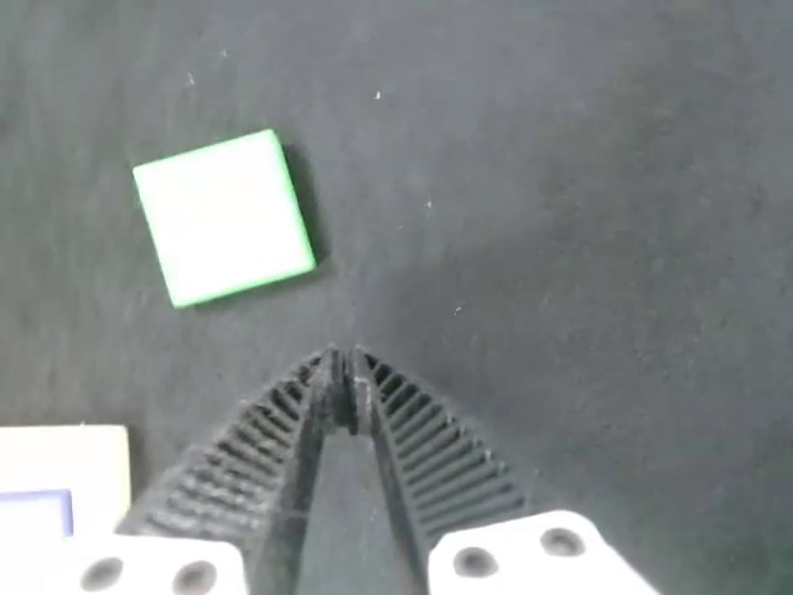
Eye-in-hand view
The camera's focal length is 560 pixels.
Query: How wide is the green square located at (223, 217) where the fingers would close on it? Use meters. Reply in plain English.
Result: The width of the green square located at (223, 217) is 0.036 meters.
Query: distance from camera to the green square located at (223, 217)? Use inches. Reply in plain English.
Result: The z-distance from the camera to the green square located at (223, 217) is 5.4 inches.
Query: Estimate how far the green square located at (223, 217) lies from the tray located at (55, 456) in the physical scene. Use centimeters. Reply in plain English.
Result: The distance separating the tray located at (55, 456) and the green square located at (223, 217) is roughly 7.7 centimeters.
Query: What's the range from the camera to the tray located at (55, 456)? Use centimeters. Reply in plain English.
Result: The camera sees the tray located at (55, 456) at a depth of 14.7 centimeters.
